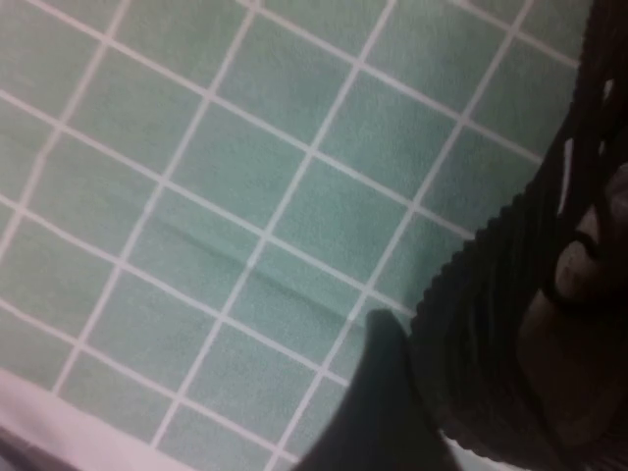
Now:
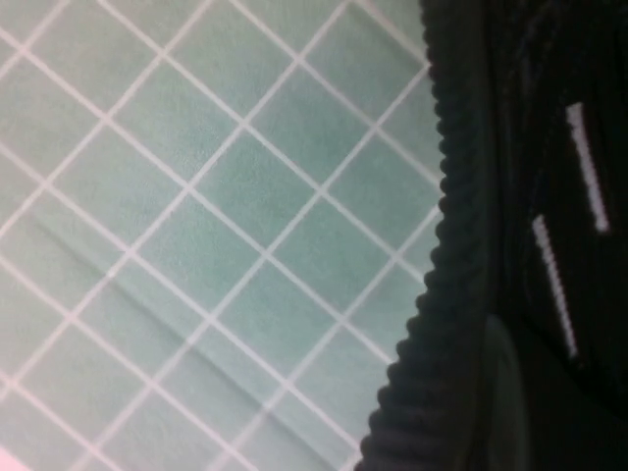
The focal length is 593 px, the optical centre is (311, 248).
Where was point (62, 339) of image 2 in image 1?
[217, 339]
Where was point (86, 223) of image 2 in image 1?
[213, 214]
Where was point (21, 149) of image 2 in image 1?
[125, 149]
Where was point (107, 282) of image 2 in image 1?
[249, 272]
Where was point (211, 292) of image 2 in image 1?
[361, 260]
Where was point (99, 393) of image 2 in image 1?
[268, 388]
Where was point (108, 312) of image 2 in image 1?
[257, 303]
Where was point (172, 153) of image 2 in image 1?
[285, 115]
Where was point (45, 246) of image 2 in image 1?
[177, 247]
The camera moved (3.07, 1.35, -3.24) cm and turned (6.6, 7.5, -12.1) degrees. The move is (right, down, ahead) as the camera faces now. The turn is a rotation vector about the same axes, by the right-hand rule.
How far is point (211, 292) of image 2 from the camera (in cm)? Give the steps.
In image 1: (361, 260)
Lens distortion: small
With the camera's turn undone = (361, 260) rotated by (-6.6, -7.5, 12.1) degrees = (273, 330)
Disparity in x = 273 - 211 = 62 px
Pixels from centre = 273 - 311 = -38 px
Depth = (focal length * move right - pixels from centre * move ahead) / disparity = (593 * 3.07 - (-38) * (-3.24)) / 62 = (1820.51 - 123.12) / 62 = 1697.39 / 62 = 27.4 cm
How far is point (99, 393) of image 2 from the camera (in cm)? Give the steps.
In image 1: (268, 388)
Lens distortion: small
With the camera's turn undone = (268, 388) rotated by (-6.6, -7.5, 12.1) degrees = (149, 445)
Disparity in y = 445 - 393 = 52 px
Pixels from centre = 445 - 248 = 197 px
Depth = (focal length * move down - pixels from centre * move ahead) / disparity = (593 * 1.35 - 197 * (-3.24)) / 52 = (800.55 - (-638.28)) / 52 = 1438.83 / 52 = 27.7 cm
